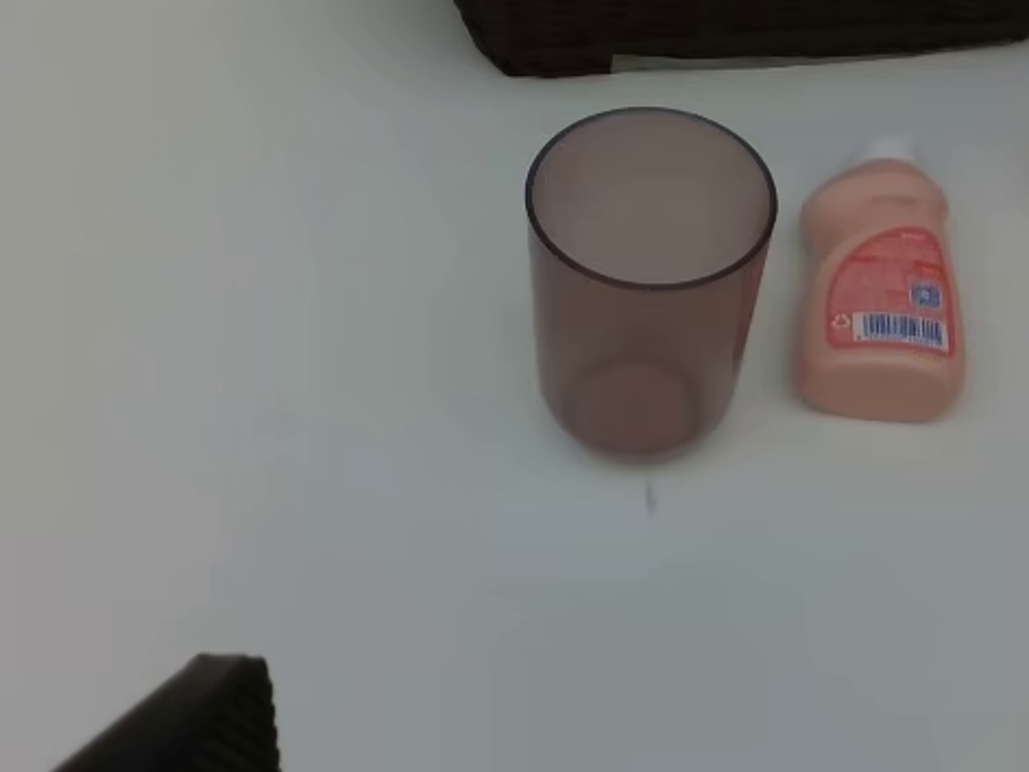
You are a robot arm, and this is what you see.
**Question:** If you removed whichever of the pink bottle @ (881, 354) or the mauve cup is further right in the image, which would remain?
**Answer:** the mauve cup

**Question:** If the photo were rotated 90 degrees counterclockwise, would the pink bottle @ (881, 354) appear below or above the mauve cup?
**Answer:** above

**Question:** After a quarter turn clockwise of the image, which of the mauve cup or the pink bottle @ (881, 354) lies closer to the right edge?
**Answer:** the mauve cup

